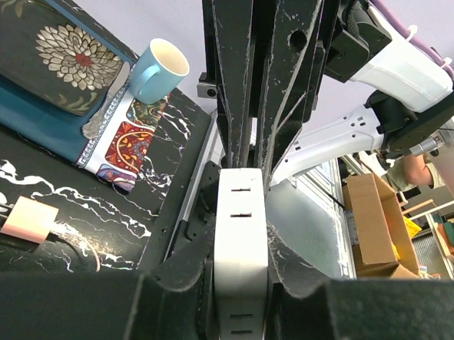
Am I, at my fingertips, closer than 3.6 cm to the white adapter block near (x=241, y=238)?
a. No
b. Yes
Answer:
a
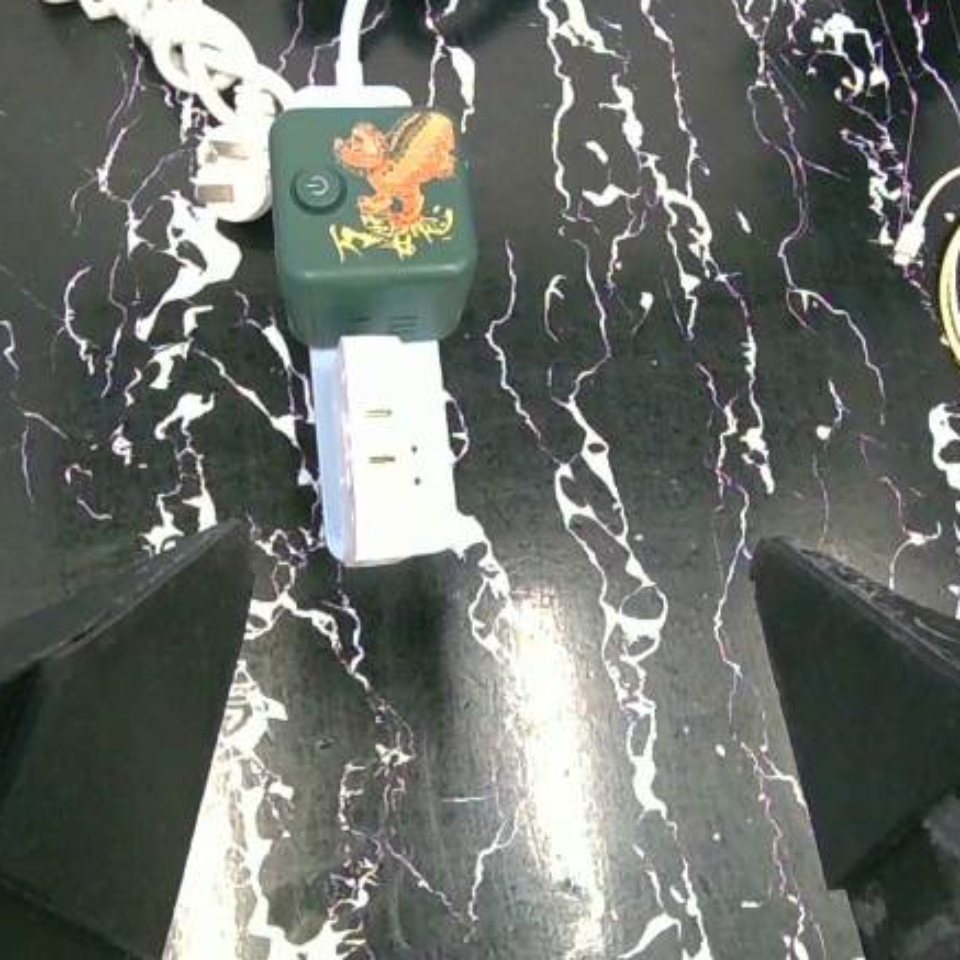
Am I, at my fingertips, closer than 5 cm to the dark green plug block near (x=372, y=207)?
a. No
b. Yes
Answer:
a
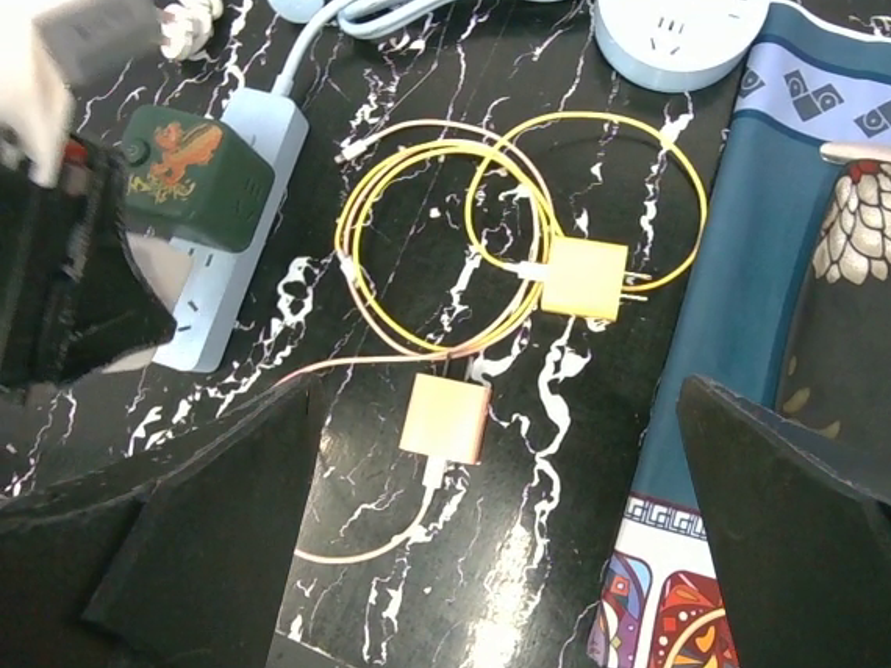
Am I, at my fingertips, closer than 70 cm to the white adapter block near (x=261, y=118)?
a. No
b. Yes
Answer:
b
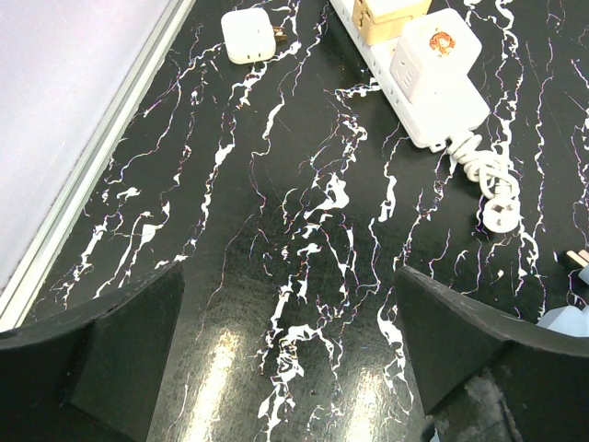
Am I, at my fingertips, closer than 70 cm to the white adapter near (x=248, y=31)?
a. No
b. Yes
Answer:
b
